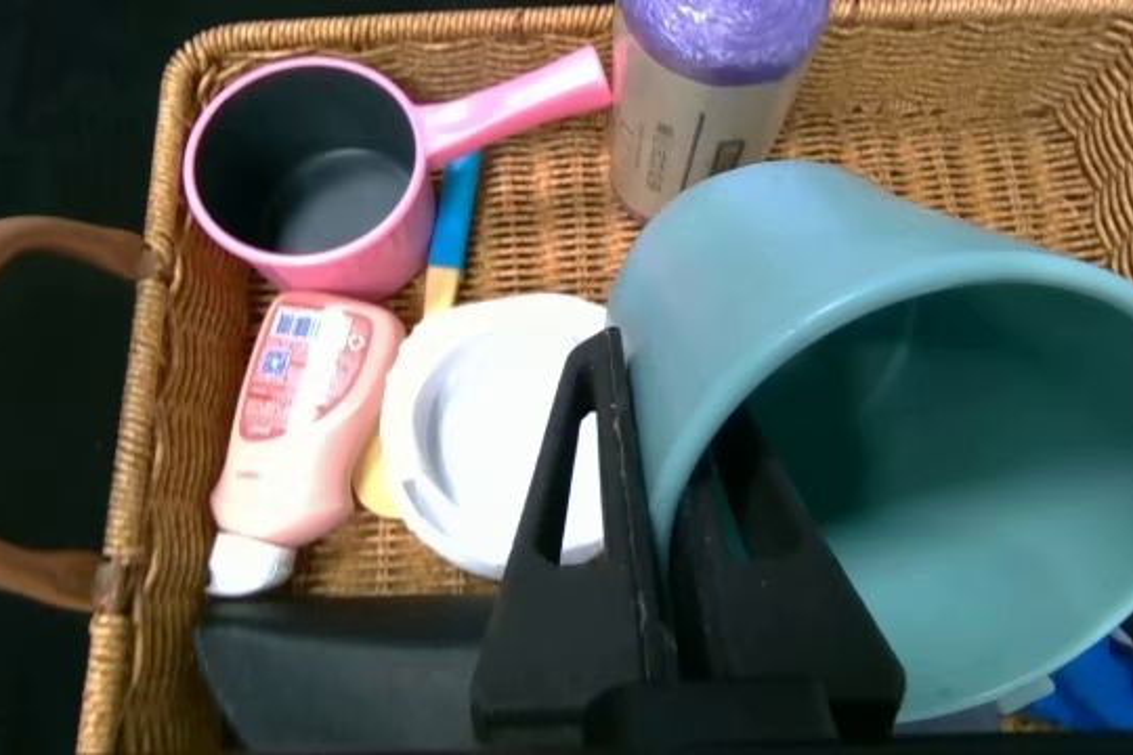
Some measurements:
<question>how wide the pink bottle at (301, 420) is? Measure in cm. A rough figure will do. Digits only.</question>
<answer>5</answer>
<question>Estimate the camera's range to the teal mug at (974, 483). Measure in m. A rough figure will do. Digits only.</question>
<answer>0.14</answer>
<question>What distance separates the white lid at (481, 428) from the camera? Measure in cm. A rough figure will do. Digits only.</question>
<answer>24</answer>
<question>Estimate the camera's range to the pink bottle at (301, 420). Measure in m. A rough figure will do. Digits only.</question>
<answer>0.24</answer>
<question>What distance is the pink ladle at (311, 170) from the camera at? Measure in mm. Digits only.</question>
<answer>293</answer>
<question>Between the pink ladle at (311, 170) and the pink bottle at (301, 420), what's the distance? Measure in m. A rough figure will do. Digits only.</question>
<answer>0.12</answer>
